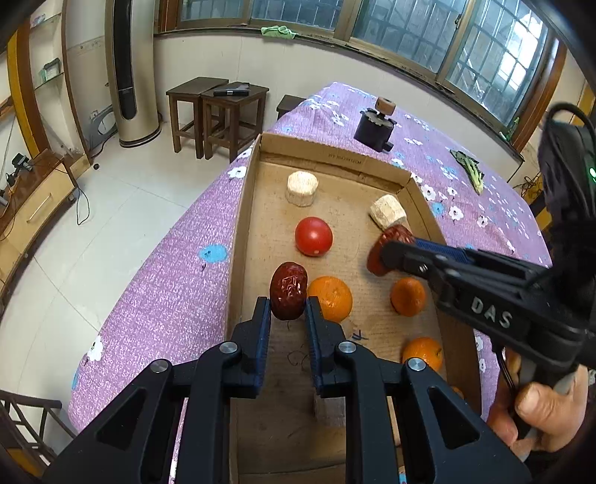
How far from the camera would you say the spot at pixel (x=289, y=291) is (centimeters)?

approximately 11.4 centimeters

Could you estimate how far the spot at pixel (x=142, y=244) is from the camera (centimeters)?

approximately 97.1 centimeters

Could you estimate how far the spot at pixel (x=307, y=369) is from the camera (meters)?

approximately 0.139 meters

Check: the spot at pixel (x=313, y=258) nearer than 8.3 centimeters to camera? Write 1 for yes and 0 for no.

0

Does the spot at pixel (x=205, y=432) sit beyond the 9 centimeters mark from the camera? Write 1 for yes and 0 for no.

0

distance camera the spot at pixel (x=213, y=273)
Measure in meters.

approximately 0.169 meters

